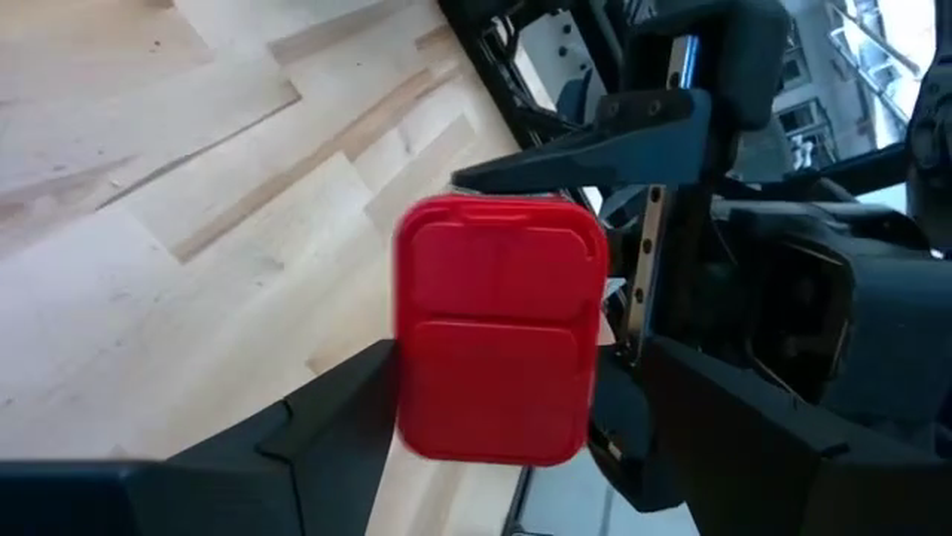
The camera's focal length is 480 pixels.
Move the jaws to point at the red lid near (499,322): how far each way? Left 6 mm and up 9 mm
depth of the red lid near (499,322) Approximately 106 mm
